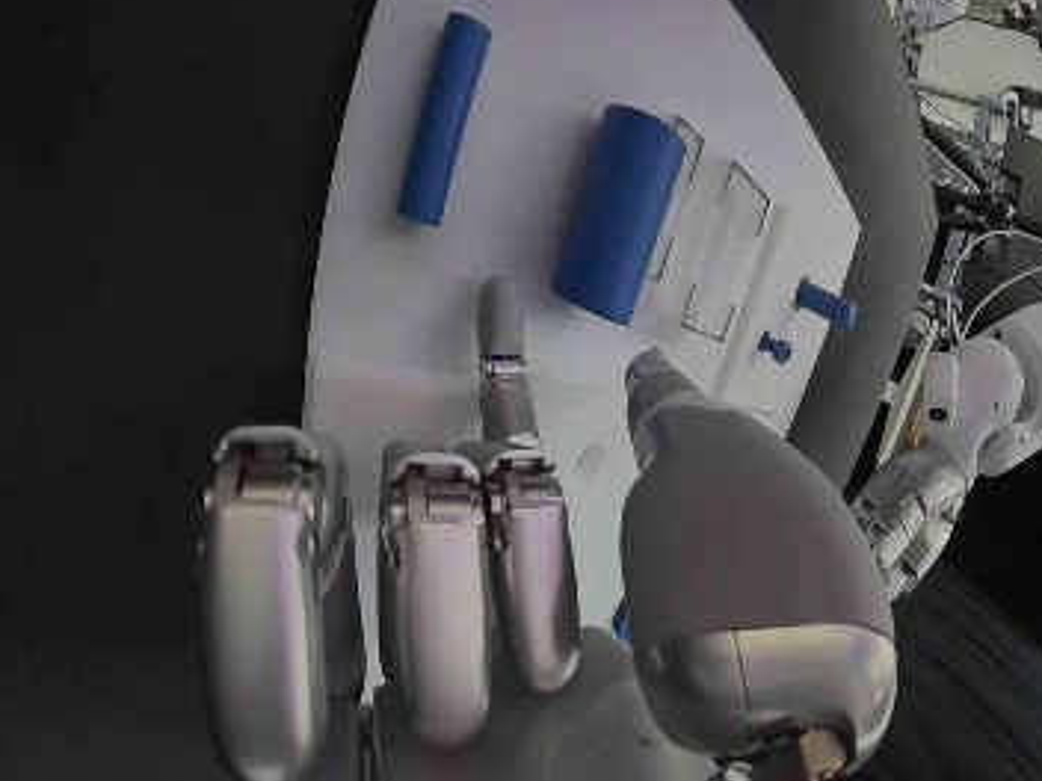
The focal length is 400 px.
<question>50 mm: is the cylinder seen at column 623, row 211 wider than that?
A: Yes
B: No</question>
<answer>B</answer>
<question>What's the z-distance of the cylinder seen at column 623, row 211 from the camera?
A: 127 mm
B: 250 mm</question>
<answer>A</answer>
<question>Say how far the rod seen at column 442, row 116 is from the cylinder seen at column 623, row 211.
A: 30 mm
B: 15 mm
C: 62 mm
D: 128 mm</question>
<answer>C</answer>
